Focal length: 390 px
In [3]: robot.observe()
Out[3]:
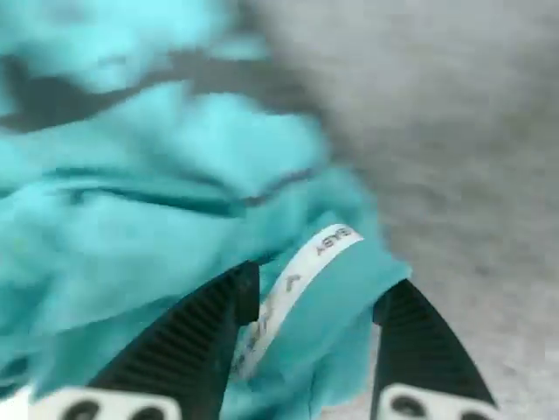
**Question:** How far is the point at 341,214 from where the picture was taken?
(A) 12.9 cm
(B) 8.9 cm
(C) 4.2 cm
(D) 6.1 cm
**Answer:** A

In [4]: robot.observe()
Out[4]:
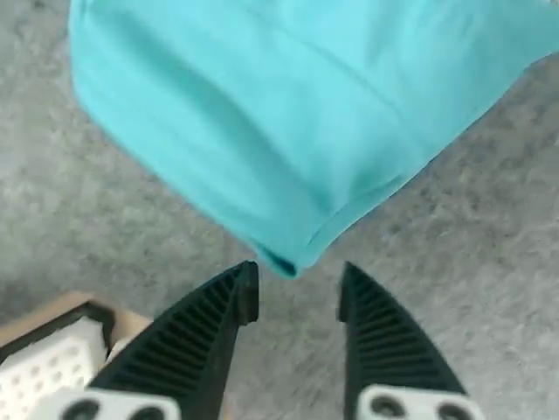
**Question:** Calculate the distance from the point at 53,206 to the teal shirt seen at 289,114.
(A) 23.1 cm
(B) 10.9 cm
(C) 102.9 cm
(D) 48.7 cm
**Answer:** B

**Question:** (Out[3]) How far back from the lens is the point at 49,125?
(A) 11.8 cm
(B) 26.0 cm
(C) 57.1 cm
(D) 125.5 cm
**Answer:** A

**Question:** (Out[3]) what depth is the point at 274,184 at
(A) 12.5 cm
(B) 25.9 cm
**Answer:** A

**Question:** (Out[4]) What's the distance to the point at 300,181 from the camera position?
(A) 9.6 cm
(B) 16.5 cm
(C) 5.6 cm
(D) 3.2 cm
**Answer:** B

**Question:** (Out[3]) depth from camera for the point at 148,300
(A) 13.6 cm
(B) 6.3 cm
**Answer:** A

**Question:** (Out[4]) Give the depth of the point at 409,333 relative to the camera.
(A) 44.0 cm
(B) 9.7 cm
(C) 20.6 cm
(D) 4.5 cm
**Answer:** B

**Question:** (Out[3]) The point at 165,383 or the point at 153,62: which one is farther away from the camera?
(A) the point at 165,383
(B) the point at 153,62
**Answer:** B

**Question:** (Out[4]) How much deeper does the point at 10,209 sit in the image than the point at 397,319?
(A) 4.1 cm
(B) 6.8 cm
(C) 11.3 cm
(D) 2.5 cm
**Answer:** B

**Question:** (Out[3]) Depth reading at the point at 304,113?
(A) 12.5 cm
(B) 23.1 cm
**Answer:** A

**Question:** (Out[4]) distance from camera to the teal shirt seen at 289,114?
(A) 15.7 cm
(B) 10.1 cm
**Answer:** A

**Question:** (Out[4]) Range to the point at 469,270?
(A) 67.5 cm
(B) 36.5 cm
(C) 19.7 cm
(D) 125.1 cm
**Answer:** C

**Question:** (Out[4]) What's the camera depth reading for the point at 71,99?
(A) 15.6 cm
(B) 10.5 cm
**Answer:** A

